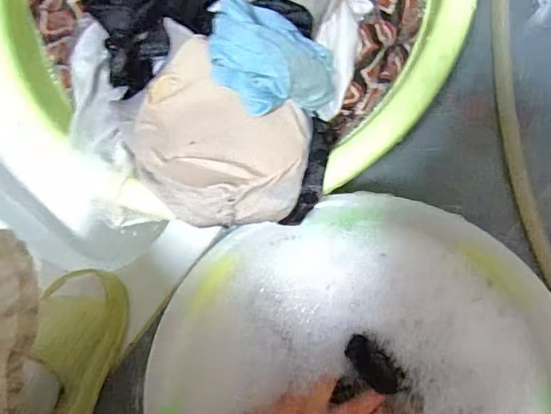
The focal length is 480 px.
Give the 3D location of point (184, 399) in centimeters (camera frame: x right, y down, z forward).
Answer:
(-7.7, 16.5, 41.8)

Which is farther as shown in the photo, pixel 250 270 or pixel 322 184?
pixel 250 270

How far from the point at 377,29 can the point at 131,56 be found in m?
0.21

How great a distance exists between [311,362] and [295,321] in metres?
0.04

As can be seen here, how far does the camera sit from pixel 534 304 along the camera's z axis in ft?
1.26

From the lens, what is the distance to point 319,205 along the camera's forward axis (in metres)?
0.40

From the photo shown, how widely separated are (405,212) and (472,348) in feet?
0.41

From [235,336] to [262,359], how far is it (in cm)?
3.0

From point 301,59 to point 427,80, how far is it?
3.62 inches

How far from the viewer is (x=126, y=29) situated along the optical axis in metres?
0.41

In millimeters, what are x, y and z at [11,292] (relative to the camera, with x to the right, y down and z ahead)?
(-187, 61, 349)

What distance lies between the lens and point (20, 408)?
0.42m

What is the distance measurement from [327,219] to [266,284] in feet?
0.25

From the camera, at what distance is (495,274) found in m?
0.40

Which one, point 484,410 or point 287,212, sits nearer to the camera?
point 287,212

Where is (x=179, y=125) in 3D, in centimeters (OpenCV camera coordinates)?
(-7.6, -6.5, 38.3)

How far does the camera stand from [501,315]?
1.297ft

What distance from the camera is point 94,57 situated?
42.3 cm

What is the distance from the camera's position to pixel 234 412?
40.7cm

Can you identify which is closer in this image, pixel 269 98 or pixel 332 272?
pixel 269 98

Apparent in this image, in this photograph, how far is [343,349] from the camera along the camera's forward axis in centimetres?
41.7
